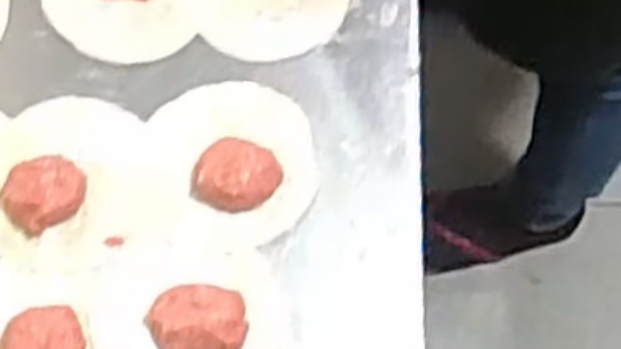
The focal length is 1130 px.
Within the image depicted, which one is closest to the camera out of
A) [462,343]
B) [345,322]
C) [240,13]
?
[345,322]

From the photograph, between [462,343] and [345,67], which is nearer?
[345,67]

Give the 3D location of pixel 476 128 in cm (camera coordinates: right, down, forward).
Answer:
(19.3, -5.4, 132.5)

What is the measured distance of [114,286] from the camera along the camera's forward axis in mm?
502

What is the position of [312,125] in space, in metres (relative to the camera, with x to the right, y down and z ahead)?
(0.001, -0.023, 0.533)

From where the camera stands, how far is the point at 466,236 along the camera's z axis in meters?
1.317

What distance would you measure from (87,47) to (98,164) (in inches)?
2.41

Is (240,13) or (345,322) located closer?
(345,322)

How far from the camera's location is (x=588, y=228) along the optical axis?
1.323 meters

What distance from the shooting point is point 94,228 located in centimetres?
51.1

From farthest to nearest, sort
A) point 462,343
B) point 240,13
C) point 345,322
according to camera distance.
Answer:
point 462,343 → point 240,13 → point 345,322

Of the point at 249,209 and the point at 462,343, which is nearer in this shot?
the point at 249,209

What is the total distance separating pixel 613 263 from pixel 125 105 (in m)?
0.893

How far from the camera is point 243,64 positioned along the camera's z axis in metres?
0.544

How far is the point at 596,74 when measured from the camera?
36.72 inches

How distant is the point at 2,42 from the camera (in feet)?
1.784

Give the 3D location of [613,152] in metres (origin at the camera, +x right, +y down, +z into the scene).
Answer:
(0.276, -0.020, 1.040)

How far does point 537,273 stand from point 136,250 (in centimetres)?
86.9

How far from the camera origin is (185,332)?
1.580 feet

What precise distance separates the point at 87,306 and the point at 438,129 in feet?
2.832

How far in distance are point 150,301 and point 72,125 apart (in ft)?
0.312

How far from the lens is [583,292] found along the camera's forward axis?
1.294 meters
